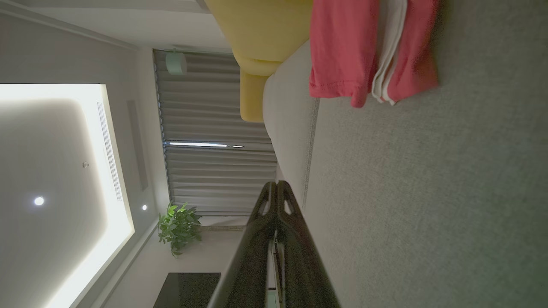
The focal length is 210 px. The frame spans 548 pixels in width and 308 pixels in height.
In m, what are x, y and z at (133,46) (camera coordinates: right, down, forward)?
(-2.040, -1.811, 2.975)

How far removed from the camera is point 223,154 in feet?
12.698

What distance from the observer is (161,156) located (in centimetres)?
375.4

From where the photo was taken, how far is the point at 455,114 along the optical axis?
0.121m

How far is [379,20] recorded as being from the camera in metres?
0.149

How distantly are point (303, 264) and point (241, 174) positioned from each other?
4.027 m

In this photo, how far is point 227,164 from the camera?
394.5 cm

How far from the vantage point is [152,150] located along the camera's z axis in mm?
3693

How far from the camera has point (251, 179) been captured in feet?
13.399

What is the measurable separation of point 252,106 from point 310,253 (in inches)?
111.86

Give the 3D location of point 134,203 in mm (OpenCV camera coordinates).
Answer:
(-2280, 526, 3399)

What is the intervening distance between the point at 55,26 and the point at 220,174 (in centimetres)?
280.0

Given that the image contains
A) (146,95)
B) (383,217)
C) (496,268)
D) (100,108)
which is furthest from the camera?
(146,95)

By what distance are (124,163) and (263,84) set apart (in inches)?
93.10

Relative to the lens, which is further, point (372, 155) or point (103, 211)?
point (103, 211)

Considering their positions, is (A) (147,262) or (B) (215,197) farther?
(B) (215,197)

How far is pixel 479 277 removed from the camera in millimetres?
106

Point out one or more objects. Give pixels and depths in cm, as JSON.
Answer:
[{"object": "plant", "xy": [177, 227], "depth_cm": 326.4}, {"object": "lit ceiling panel", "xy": [64, 170], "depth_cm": 220.5}]
